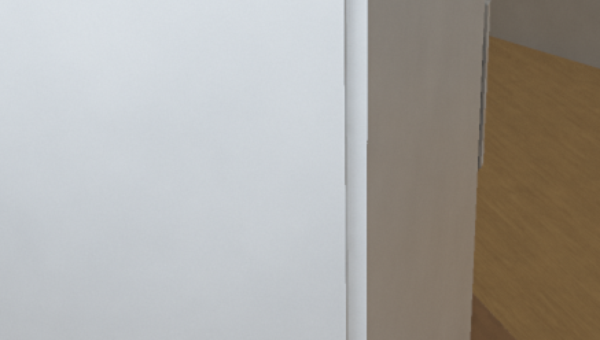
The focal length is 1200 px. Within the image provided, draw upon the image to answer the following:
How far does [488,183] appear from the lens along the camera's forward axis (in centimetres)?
283.3

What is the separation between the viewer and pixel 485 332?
3.486 ft

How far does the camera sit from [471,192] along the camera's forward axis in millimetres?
744

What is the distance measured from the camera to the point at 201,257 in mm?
477

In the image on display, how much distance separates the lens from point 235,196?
1.512 ft

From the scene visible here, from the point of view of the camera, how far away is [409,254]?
0.551 metres

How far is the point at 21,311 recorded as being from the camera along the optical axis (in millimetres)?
515
